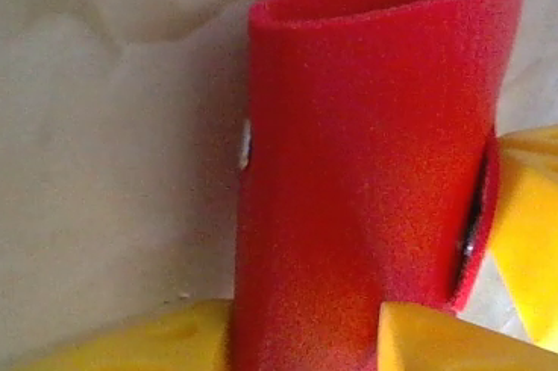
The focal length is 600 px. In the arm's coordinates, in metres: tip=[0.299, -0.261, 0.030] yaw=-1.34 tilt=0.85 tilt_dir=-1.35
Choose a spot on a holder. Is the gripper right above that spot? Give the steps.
Holder: pixel (361, 183)
Spot straight below the gripper: (310, 329)
Error right in the image ~ 0.003 m
Error up in the image ~ 0.029 m
Image right, in the arm's axes = (cos(yaw), sin(yaw)) = (cos(-1.34), sin(-1.34)) = (0.229, -0.973)
Image up, in the arm's axes = (-sin(yaw), cos(yaw)) = (0.973, 0.229)
Move = error right * image right + error up * image up = 0.003 * (0.229, -0.973) + 0.029 * (0.973, 0.229) = (0.029, 0.004) m
New position = tip + move = (0.299, -0.261) + (0.029, 0.004) = (0.328, -0.257) m
Distance to move = sqrt(0.029**2 + 0.004**2) = 0.029 m
Lined up (within 0.02 m)? 0.029 >= 0.02, so no
